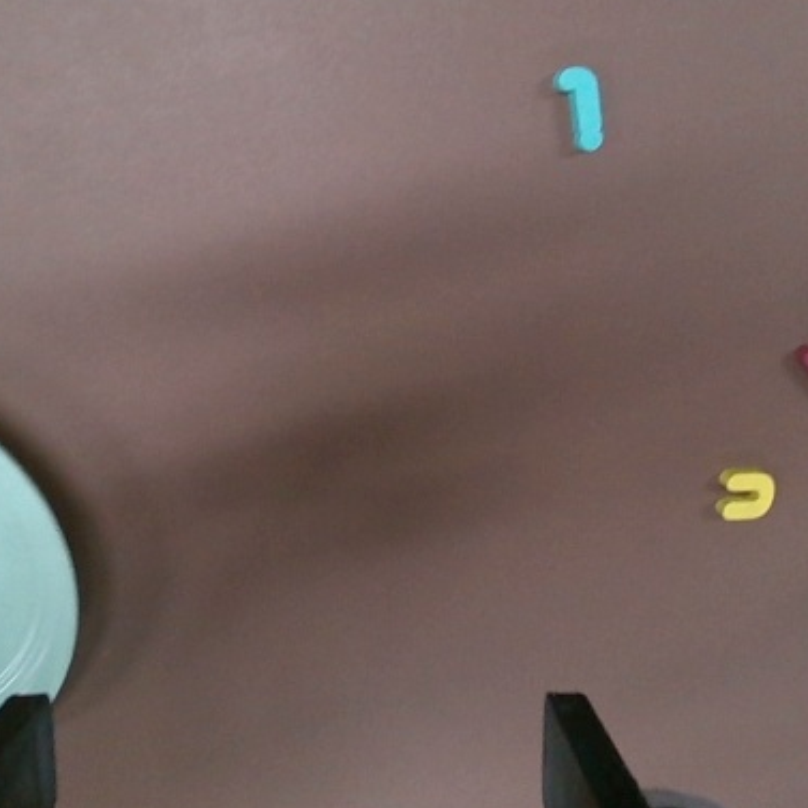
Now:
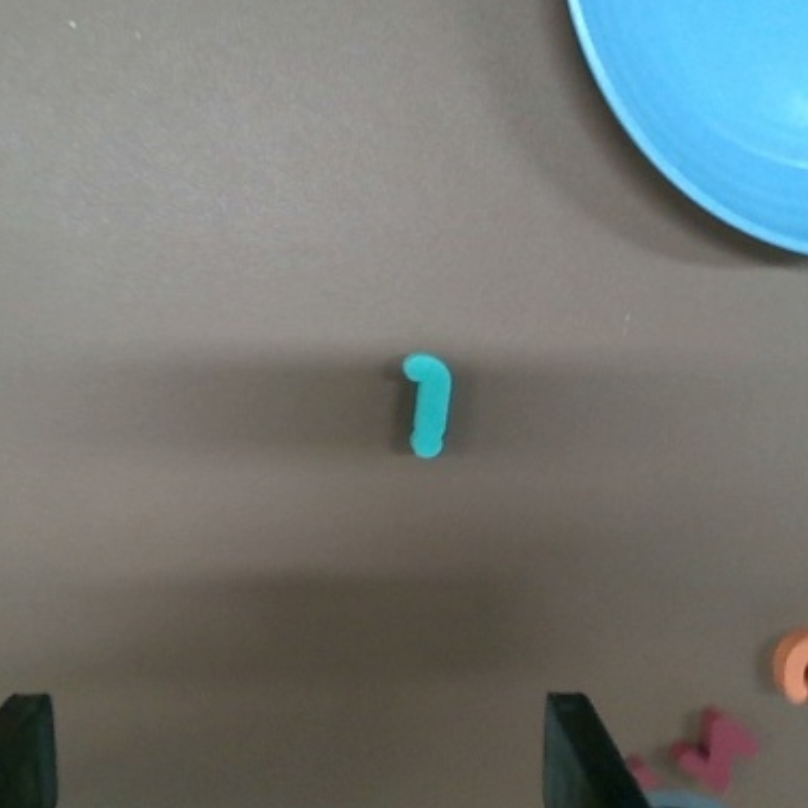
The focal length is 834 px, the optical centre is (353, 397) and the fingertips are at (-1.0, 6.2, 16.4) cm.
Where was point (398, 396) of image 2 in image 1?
[556, 110]
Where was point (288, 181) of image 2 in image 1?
out of view
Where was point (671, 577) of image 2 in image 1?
[802, 192]
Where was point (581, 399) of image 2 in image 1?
[700, 66]
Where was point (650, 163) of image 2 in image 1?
out of view
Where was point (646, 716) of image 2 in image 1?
[806, 313]
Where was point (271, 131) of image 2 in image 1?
out of view
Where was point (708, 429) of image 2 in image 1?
[804, 60]
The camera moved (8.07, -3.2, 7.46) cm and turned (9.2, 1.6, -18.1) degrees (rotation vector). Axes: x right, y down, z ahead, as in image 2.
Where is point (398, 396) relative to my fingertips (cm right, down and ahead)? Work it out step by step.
In image 1: (556, 110)
Lens distortion: small
Corrected for the turn = (556, 110) rotated by (-9.2, -1.6, 18.1) degrees = (581, 322)
Disparity in x = 581 − 398 = 183 px
Pixels from centre = 581 − 353 = 228 px
Depth = (focal length × move right − pixels from centre × move ahead) / disparity = (834 × 8.07 − 228 × 7.46) / 183 = (6730.38 − 1700.88) / 183 = 5029.5 / 183 = 27.5 cm
Right of the camera = (x − centre x) × depth / focal length = (398 − 353) × 27.5 / 834 = 1.5 cm
Down from the camera = (y − centre y) × depth / focal length = (396 − 397) × 27.5 / 834 = 0.0 cm
From the fingertips = (right, down, depth) − fingertips = (1.5, 0.0, 27.5) − (-1.0, 6.2, 16.4) = (2.5, -6.2, 11.1) cm
If I closed now, would that point be between the fingertips? no
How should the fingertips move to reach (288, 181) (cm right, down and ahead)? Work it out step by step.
In image 1: out of view, so can't triangulate
Depth by eye ≈ 25.9 cm
Right of the camera = (x − centre x) × depth / focal length = (288 − 353) × 25.9 / 834 = -2.0 cm
Down from the camera = (y − centre y) × depth / focal length = (181 − 397) × 25.9 / 834 = -6.7 cm
From the fingertips = (right, down, depth) − fingertips = (-2.0, -6.7, 25.9) − (-1.0, 6.2, 16.4) = (-1.0, -12.9, 9.5) cm
If I closed now, would that point be between the fingertips? no
